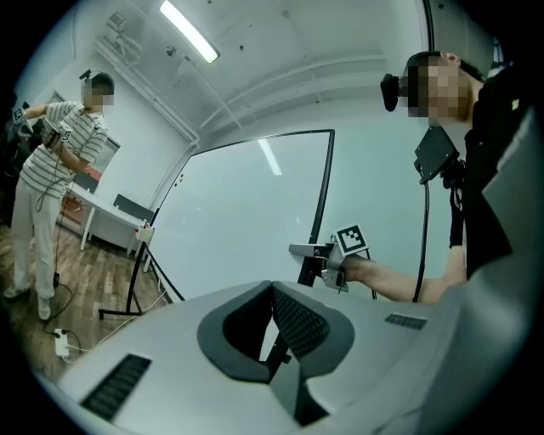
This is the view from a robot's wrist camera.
How far is pixel (188, 110) from me, looking through this camera?
Pixel (188, 110) lies at roughly 2.06 m from the camera.
Looking at this photo, would you say pixel (245, 215) is nearer to the camera than pixel (284, 116)? Reply YES or NO.
YES
How far is pixel (306, 110) to pixel (190, 125)?
The real-world distance between pixel (306, 110) and pixel (190, 125) is approximately 2.32 m.
Say the depth of pixel (306, 110).
The camera is separated from pixel (306, 110) by 1.54 m.
Not the pixel distance, the real one: how far is pixel (284, 116) from pixel (245, 215)?
A string stretched from pixel (284, 116) to pixel (245, 215) would measure 2.05 m.
